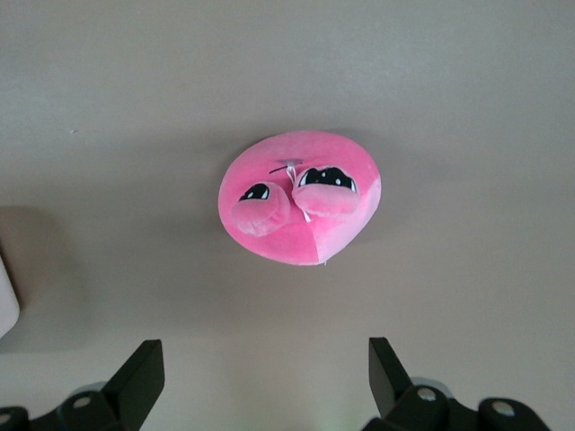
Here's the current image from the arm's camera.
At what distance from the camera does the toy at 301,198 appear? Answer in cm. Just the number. 29.6
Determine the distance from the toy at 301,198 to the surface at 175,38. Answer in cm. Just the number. 27.8
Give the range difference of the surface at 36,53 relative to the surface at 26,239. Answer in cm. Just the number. -8.6
